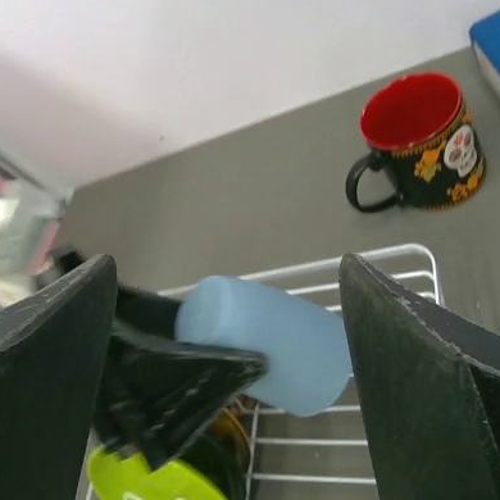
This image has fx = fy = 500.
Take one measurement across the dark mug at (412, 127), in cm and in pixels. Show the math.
True size ≈ 14.2 cm
Edge pixels: (410, 75), (417, 207)
Size in pixels = √((417 − 410)² + (207 − 75)²) = 132 px
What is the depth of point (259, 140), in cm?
80.1
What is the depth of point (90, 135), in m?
0.934
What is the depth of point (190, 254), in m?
0.732
